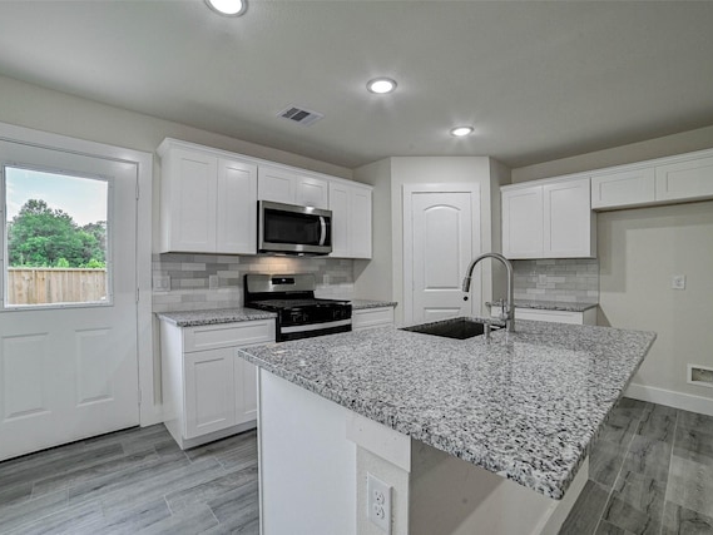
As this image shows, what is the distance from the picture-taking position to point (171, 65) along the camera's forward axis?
6.63 feet

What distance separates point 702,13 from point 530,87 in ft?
2.60

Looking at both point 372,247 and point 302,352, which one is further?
point 372,247

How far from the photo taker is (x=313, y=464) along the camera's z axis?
3.77 feet

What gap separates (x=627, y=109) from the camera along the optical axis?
265cm

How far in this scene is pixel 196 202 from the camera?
263 cm

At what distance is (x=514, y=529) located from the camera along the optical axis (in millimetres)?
1334

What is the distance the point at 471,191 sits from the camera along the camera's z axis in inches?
145

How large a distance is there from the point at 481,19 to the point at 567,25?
43 cm

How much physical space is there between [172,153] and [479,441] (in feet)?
8.83

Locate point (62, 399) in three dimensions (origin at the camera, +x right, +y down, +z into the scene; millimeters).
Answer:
(-1968, 877, 2321)

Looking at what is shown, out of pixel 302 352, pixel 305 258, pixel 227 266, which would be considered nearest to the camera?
pixel 302 352

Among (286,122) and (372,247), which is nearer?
(286,122)

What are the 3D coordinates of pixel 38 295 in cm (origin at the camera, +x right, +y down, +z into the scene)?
(-207, 18, 225)

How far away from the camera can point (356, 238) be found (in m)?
3.75

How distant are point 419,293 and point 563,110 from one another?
6.42 ft

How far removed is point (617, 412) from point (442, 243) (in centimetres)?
207

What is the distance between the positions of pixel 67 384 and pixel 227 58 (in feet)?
7.67

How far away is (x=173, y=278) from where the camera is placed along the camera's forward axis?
2.80 meters

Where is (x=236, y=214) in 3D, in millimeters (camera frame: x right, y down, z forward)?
(-966, -423, 2827)

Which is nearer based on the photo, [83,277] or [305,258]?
[83,277]

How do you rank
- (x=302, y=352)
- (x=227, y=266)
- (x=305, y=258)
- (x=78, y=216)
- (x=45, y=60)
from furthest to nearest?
(x=305, y=258) > (x=227, y=266) > (x=78, y=216) > (x=45, y=60) > (x=302, y=352)

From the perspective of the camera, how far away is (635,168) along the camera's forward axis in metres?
3.10
